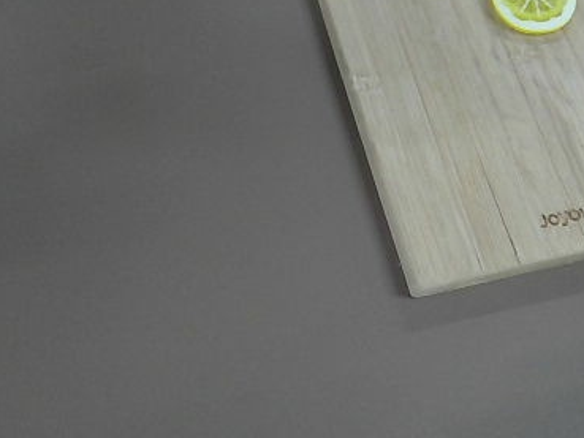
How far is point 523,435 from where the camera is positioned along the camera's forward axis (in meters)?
0.389

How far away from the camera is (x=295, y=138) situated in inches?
18.54

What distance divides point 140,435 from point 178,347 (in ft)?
0.168

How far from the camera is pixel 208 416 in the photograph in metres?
0.392

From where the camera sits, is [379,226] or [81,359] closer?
[81,359]

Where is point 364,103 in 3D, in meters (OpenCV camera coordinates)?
(0.046, -0.073, 0.465)

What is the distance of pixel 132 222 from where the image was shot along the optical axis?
443 millimetres

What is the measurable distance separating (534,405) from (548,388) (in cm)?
1.4

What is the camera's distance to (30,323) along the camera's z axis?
1.359 feet

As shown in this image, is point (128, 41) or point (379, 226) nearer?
point (379, 226)

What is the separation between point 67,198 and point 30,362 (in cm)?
10.1

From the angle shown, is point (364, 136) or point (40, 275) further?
point (364, 136)

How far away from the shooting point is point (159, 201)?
449 millimetres

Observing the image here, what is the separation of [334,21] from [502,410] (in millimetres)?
272

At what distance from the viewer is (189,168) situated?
459 mm

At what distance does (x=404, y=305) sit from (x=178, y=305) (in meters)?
0.130

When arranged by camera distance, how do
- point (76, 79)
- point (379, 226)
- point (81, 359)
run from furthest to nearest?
1. point (76, 79)
2. point (379, 226)
3. point (81, 359)

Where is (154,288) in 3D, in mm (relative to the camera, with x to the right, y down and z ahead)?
(-78, 40, 424)

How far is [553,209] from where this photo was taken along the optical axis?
43.2 centimetres

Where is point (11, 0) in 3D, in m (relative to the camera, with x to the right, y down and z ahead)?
(-0.186, -0.145, 0.513)

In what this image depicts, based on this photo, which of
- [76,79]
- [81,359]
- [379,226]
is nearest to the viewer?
[81,359]

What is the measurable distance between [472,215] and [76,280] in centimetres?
23.2

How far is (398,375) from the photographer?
1.323 feet
